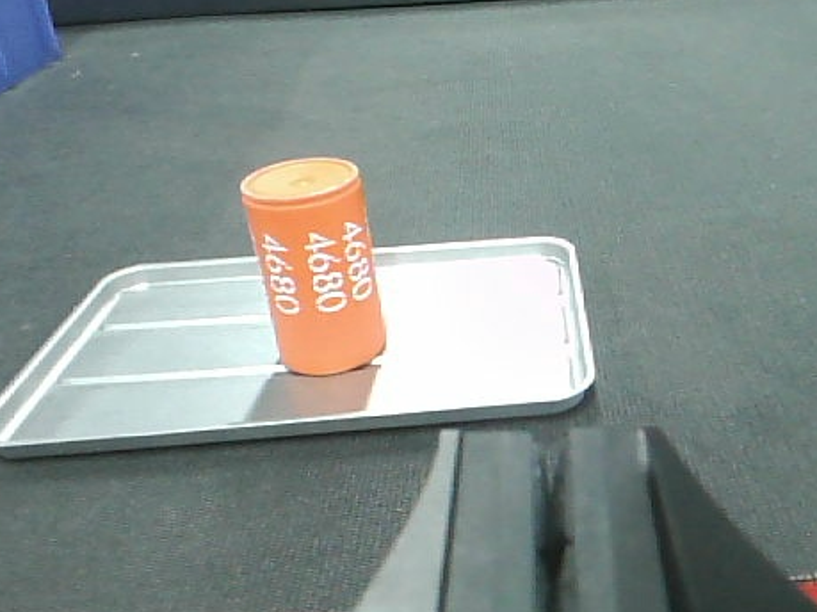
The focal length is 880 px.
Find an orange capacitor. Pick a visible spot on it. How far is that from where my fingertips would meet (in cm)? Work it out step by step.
Where the fingertips would meet: pixel (542, 468), depth ≈ 12.0 cm
Orange capacitor: pixel (305, 203), depth ≈ 33.8 cm
Forward = object depth - fingertip depth = 33.8 - 12.0 = 21.8 cm
Right of the fingertips ≈ -9.0 cm
Down from the fingertips ≈ -4.7 cm
Total distance = √(forward² + right² + down²) = √(21.8² + (-9.0)² + (-4.7)²) = 24.0 cm
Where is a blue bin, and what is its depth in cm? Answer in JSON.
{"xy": [13, 31], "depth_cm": 80.8}
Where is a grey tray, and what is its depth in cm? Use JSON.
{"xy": [162, 360], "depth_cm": 38.7}
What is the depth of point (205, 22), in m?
1.01
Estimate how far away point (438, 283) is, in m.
0.44
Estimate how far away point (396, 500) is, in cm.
30.3
